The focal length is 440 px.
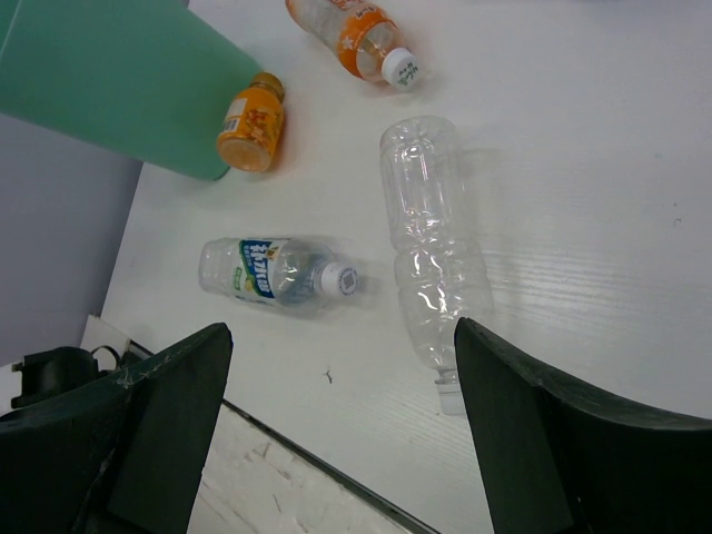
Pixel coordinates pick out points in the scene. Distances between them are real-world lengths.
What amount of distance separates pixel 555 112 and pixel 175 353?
1.020 feet

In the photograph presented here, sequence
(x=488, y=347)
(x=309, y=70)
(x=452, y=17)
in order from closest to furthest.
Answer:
(x=488, y=347) < (x=452, y=17) < (x=309, y=70)

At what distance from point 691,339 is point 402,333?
0.634 feet

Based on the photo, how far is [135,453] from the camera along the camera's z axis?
0.279 ft

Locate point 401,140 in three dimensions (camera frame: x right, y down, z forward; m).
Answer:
(0.031, -0.093, 0.316)

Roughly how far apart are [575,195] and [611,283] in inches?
2.54

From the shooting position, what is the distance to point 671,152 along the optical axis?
0.264 m

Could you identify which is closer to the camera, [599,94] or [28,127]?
[599,94]

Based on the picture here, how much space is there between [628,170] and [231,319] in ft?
1.379

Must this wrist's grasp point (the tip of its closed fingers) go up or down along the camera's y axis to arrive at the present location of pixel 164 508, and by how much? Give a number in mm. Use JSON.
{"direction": "down", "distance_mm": 34}

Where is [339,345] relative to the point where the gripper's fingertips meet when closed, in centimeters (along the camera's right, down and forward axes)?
(-1.2, 5.0, 25.6)

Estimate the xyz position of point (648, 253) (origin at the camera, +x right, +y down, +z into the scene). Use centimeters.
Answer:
(17.4, -1.0, 26.2)

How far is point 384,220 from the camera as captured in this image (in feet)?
1.311

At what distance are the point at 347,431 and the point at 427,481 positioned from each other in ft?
0.277

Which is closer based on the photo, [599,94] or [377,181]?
[599,94]

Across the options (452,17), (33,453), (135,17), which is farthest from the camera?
(135,17)

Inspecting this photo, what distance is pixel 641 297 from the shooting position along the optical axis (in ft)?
0.850

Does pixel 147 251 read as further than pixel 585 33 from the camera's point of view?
Yes

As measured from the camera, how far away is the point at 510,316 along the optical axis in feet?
1.011

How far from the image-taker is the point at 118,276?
76.0cm

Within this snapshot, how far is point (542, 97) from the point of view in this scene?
32.5cm

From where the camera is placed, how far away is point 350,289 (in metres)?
0.374

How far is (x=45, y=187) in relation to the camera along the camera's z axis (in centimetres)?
71.3

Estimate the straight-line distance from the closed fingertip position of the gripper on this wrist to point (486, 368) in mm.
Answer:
54

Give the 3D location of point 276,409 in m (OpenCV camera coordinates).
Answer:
(-0.082, 0.140, 0.441)

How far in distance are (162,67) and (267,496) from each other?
46.3 cm

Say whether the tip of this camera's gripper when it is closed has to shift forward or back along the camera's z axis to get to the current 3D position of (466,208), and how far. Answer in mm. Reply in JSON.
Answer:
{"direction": "forward", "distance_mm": 167}
